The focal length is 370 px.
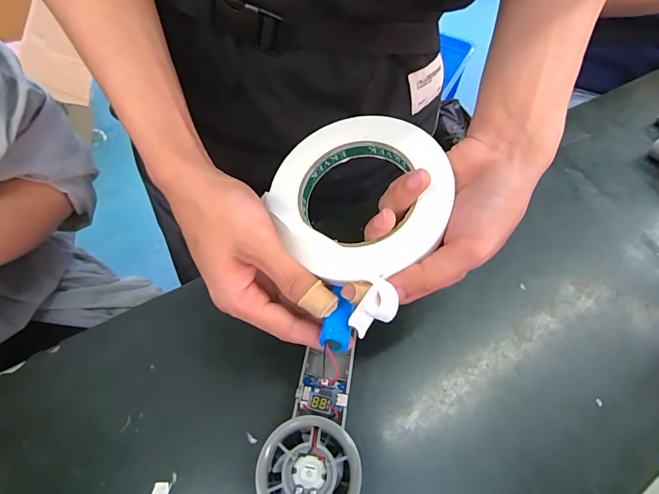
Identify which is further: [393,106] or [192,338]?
[393,106]

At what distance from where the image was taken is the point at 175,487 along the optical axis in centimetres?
24.3

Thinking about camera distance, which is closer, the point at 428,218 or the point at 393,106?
the point at 428,218

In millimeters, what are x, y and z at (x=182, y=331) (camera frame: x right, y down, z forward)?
(-119, 68, 302)

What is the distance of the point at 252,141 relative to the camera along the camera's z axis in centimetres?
34.6

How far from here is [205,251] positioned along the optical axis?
0.707 feet

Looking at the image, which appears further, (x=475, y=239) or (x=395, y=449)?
(x=395, y=449)

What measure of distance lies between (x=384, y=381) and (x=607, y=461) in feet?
0.582

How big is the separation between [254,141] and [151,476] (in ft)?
0.888

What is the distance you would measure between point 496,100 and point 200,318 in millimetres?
269

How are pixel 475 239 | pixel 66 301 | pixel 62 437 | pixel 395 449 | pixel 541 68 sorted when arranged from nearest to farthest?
pixel 475 239, pixel 541 68, pixel 62 437, pixel 395 449, pixel 66 301

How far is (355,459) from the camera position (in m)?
0.209

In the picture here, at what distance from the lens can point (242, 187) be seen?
230 millimetres

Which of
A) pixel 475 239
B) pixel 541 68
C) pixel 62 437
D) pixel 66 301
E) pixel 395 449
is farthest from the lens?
pixel 66 301

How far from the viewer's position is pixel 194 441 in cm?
25.9

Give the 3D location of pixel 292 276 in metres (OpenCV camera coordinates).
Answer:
(-0.022, 0.018, 0.221)

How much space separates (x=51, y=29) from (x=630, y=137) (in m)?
1.447

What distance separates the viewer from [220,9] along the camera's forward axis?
26.9 centimetres

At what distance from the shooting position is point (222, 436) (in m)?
0.261

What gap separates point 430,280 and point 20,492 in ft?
0.945

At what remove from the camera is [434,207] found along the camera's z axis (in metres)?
0.231

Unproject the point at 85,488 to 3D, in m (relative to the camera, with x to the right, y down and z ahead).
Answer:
(-0.156, 0.155, 0.240)

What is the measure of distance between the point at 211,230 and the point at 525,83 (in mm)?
213
